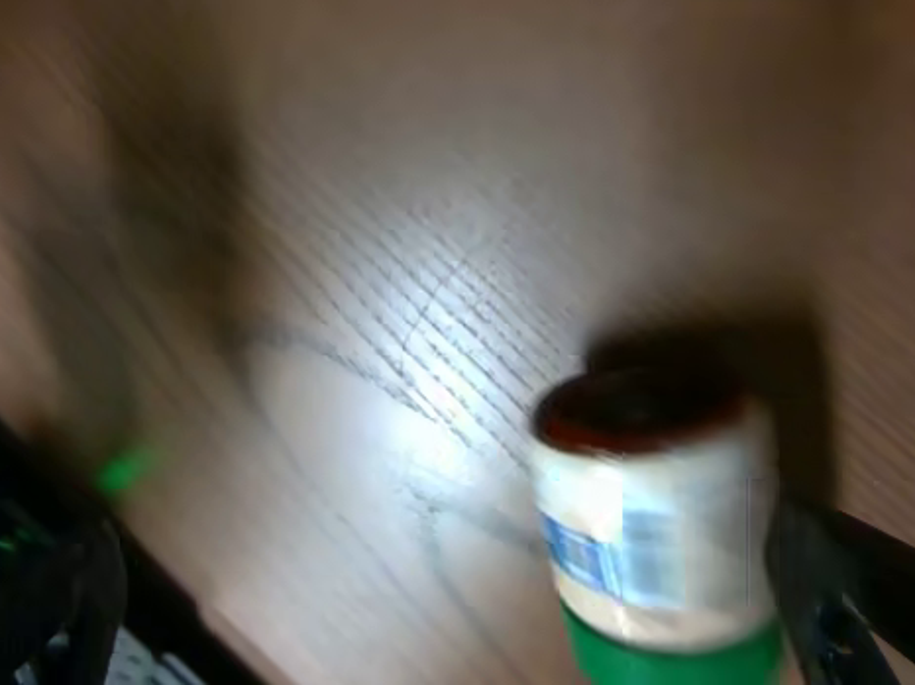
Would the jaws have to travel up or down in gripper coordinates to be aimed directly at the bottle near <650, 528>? Down.
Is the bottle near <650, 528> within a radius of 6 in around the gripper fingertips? Yep.
